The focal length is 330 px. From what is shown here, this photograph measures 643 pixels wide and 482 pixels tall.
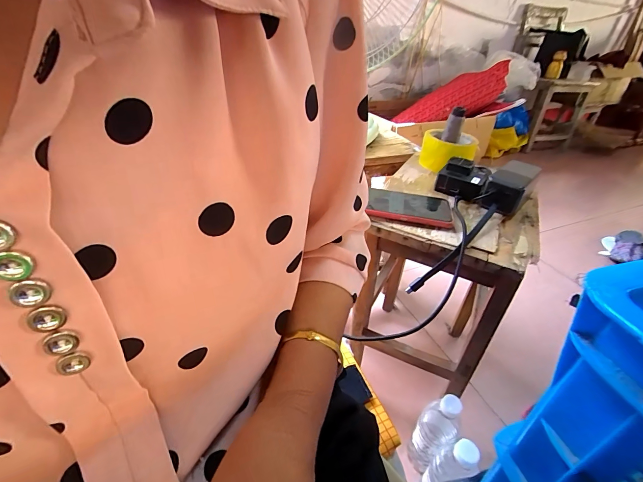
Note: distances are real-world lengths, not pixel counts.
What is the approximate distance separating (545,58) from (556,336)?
209.9cm

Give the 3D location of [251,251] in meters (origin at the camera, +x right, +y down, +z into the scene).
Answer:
(-0.038, 0.005, 0.181)

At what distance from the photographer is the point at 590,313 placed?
20.6 cm

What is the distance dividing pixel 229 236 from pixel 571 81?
2.845 metres

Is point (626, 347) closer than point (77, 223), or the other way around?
point (77, 223)

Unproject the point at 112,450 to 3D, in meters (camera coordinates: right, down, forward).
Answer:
(-0.112, 0.113, 0.181)

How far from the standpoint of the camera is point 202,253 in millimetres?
168

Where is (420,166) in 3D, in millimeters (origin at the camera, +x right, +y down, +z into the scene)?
(196, -147, 629)

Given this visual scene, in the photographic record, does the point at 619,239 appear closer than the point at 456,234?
No

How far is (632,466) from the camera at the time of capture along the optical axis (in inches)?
8.14

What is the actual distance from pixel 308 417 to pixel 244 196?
5.39 inches

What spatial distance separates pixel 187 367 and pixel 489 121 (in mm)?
2124

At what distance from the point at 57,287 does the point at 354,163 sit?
17.8 centimetres

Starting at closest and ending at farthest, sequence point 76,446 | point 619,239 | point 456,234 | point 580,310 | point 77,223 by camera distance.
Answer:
point 77,223, point 76,446, point 580,310, point 456,234, point 619,239

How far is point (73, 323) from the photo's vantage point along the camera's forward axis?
0.143m

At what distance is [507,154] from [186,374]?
263.1cm

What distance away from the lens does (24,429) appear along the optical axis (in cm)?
15.9

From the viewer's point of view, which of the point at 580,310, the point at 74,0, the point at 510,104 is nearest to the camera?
the point at 74,0

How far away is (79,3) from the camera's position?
99 millimetres

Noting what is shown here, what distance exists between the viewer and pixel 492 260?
399 mm

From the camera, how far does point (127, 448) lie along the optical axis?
0.183 metres

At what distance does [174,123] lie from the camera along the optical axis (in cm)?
14.1

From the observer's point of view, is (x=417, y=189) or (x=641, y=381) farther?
(x=417, y=189)
